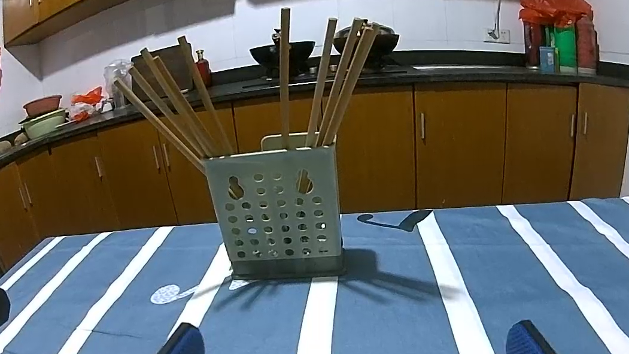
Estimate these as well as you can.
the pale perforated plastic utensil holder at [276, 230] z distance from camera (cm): 38.0
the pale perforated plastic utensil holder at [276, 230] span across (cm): 13.1
